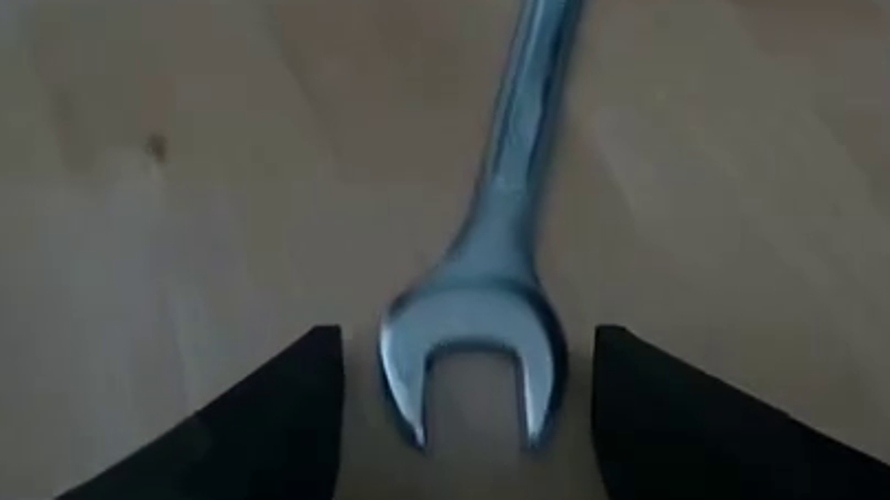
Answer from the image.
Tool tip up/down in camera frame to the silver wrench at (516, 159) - up
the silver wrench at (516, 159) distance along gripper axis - 3cm
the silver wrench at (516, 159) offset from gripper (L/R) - right 1cm
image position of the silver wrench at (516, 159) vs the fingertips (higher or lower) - higher
